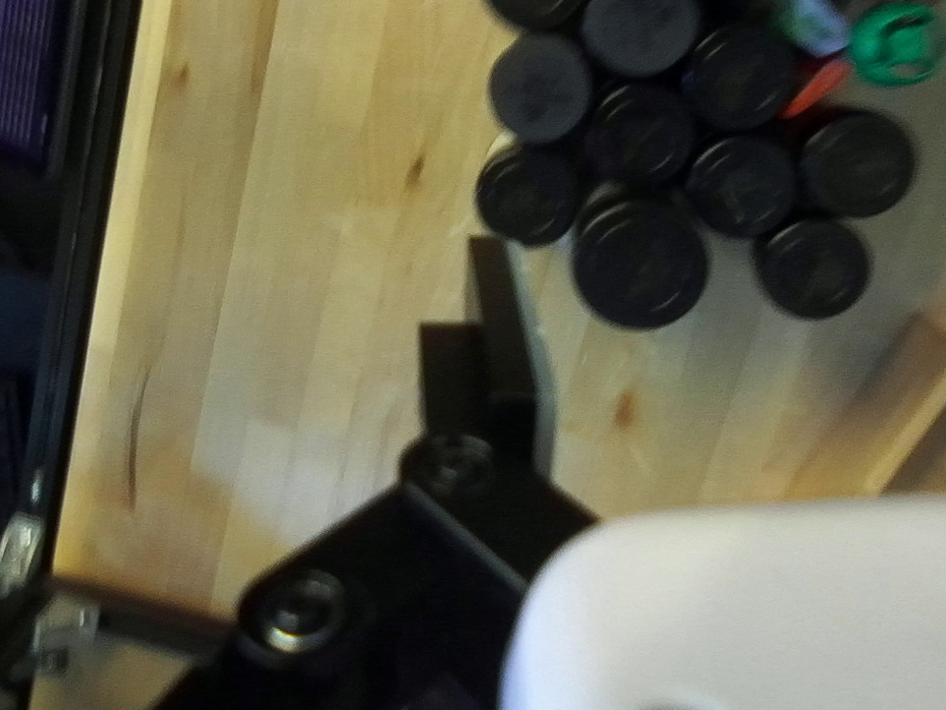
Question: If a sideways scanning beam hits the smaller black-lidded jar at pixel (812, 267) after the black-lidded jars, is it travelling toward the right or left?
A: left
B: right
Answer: B

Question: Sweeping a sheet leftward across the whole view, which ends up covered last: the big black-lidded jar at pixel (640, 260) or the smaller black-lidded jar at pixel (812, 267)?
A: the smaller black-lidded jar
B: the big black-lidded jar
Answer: B

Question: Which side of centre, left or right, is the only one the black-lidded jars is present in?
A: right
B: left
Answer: A

